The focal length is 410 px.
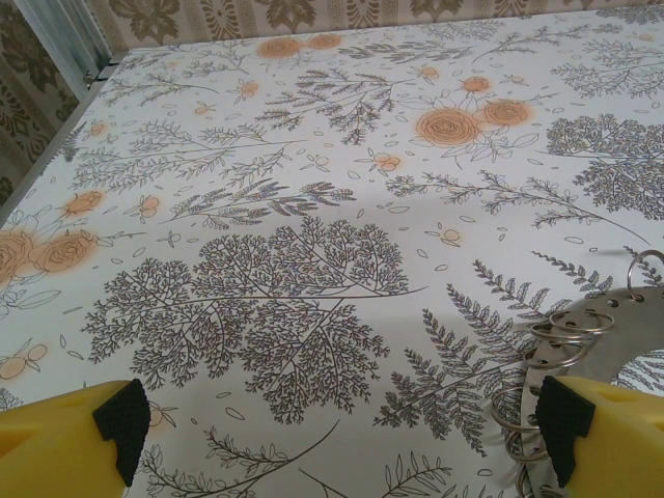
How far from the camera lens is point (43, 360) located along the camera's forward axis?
0.602 ft

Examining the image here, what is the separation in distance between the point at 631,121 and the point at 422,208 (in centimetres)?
15.1

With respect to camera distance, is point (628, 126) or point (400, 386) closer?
point (400, 386)

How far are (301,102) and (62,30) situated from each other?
0.28 metres

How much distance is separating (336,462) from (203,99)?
0.911 ft

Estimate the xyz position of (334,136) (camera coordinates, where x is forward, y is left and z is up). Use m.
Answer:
(0.268, 0.001, 0.075)

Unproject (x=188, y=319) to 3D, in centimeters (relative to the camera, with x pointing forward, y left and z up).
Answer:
(19.0, 7.0, -3.3)

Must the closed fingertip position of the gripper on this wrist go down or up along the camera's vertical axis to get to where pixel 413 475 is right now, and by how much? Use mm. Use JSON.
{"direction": "down", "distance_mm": 45}

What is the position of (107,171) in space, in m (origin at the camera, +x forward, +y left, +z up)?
(0.267, 0.152, 0.052)

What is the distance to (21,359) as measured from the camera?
0.607ft

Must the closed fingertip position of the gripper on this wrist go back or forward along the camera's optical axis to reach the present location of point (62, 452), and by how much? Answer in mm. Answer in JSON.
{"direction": "back", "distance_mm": 26}

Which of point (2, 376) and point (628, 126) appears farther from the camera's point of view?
point (628, 126)

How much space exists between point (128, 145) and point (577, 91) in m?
0.32

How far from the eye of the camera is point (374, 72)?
12.43 inches

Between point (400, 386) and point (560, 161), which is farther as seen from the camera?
point (560, 161)

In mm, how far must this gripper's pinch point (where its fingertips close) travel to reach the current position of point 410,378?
77

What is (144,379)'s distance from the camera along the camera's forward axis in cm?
17.4

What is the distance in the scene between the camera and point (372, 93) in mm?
296

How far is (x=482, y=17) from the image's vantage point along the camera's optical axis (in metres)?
0.39

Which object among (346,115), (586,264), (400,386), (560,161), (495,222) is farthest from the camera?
(346,115)

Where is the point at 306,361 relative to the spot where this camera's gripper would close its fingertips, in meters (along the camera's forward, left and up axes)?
(0.078, 0.014, -0.013)

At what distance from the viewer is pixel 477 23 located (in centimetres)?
35.1

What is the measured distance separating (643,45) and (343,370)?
0.34 metres

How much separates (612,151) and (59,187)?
34.5 centimetres

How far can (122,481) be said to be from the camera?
0.09 metres

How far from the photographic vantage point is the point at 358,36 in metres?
0.35

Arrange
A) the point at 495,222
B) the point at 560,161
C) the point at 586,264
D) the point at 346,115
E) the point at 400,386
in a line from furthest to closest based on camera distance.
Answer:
the point at 346,115 > the point at 560,161 > the point at 495,222 > the point at 586,264 > the point at 400,386
